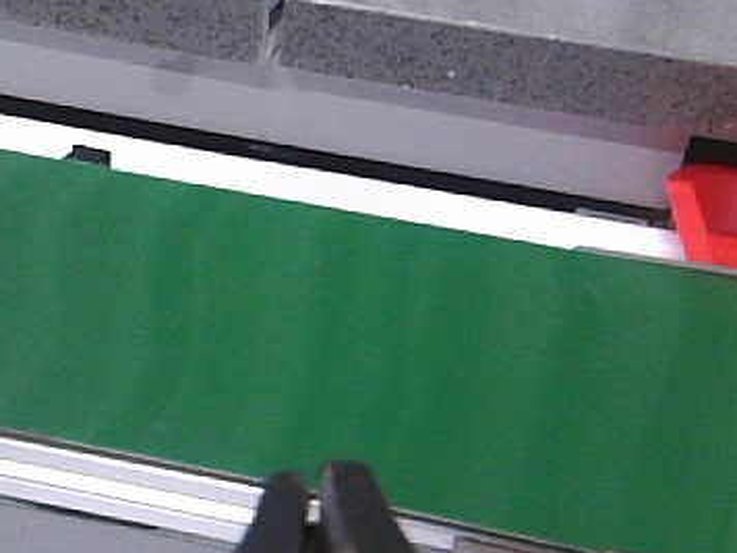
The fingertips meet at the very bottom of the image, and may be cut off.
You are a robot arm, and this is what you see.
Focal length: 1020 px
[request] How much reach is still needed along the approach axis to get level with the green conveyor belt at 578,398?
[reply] 7 inches
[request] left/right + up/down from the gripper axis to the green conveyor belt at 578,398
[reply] right by 3 inches / down by 3 inches
